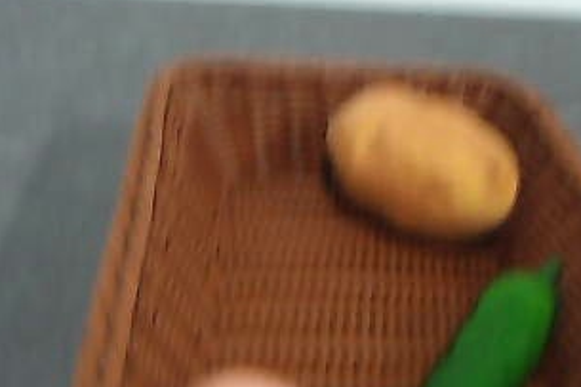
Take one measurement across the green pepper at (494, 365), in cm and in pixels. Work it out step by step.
Real size ≈ 2.8 cm
Edge pixels: (454, 339), (523, 384)
Size in pixels = √((523 - 454)² + (384 - 339)²) = 82 px
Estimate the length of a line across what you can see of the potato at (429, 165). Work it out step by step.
Real size ≈ 9.0 cm
Edge pixels: (329, 136), (517, 191)
Size in pixels = √((517 - 329)² + (191 - 136)²) = 196 px
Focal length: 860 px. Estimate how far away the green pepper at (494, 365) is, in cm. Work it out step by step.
Distance = focal length · real size / size in pixels = 860 · 2.8 / 82 = 29.4 cm
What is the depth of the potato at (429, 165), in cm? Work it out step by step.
Distance = focal length · real size / size in pixels = 860 · 9.0 / 196 = 39.5 cm
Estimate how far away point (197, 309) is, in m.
0.34
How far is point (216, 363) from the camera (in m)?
0.33
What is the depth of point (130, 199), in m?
0.33
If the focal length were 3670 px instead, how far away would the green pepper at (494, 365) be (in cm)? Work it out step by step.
Distance = focal length · real size / size in pixels = 3670 · 2.8 / 82 = 125.3 cm
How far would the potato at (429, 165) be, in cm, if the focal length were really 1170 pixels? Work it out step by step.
Distance = focal length · real size / size in pixels = 1170 · 9.0 / 196 = 53.7 cm
